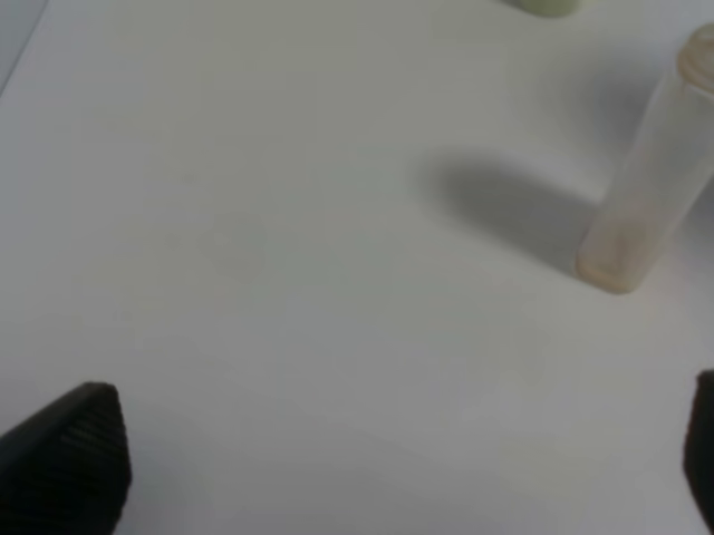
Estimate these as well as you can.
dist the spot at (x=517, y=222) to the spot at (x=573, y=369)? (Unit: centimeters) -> Roughly 10.4 centimeters.
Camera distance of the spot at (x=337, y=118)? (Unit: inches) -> Roughly 18.6 inches from the viewpoint.
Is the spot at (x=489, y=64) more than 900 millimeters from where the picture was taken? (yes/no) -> no
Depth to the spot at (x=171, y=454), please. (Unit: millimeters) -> Estimated at 331 millimeters.
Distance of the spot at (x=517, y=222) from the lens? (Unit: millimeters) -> Estimated at 430 millimeters.
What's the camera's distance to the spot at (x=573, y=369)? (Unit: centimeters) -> Roughly 37.3 centimeters.
